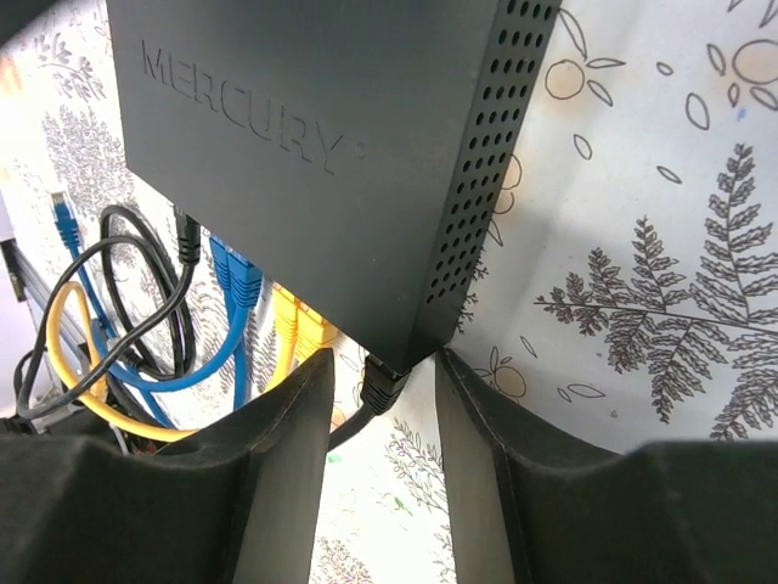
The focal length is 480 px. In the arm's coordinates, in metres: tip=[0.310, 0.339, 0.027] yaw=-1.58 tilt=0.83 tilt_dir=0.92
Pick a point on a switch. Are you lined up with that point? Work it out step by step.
Switch: pixel (330, 159)
Where the gripper would land, going straight down: (385, 359)
Offset right in the picture: about -0.007 m
Offset up in the picture: about 0.061 m
Picture right, in the arm's axes = (cos(yaw), sin(yaw)) = (cos(-1.58), sin(-1.58)) = (-0.009, -1.000)
Picture up, in the arm's axes = (-sin(yaw), cos(yaw)) = (1.000, -0.009)
Move = offset right * picture right + offset up * picture up = -0.007 * (-0.009, -1.000) + 0.061 * (1.000, -0.009) = (0.061, 0.006) m
New position = tip + move = (0.310, 0.339) + (0.061, 0.006) = (0.371, 0.345) m
Length of the move = sqrt(0.061^2 + 0.006^2) = 0.061 m
Lined up (within 0.02 m)? 0.061 >= 0.02, so no
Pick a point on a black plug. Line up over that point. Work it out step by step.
Black plug: pixel (383, 387)
Where the gripper would land, going straight down: (385, 359)
Offset right in the picture: about 0.000 m
Offset up in the picture: about -0.010 m
Picture right, in the arm's axes = (cos(yaw), sin(yaw)) = (cos(-1.58), sin(-1.58)) = (-0.009, -1.000)
Picture up, in the arm's axes = (-sin(yaw), cos(yaw)) = (1.000, -0.009)
Move = offset right * picture right + offset up * picture up = 0.000 * (-0.009, -1.000) + (-0.010) * (1.000, -0.009) = (-0.010, 0.000) m
New position = tip + move = (0.310, 0.339) + (-0.010, 0.000) = (0.300, 0.339) m
Length of the move = sqrt((-0.010)^2 + 0.000^2) = 0.010 m
Lined up already (within 0.02 m)? 0.010 < 0.02, so yes
